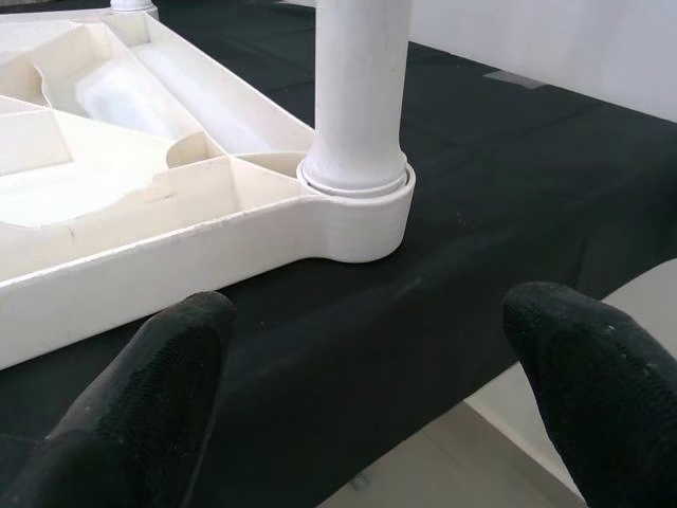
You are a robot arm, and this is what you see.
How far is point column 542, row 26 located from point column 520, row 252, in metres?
About 0.349 metres apart.
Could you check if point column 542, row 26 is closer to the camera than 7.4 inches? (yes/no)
No.
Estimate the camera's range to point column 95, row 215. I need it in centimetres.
It's about 18.6 centimetres away.
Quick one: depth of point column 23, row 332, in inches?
I'd say 5.9 inches.
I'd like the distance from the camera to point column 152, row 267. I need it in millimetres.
165 millimetres.
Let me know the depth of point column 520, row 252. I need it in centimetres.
About 23.1 centimetres.
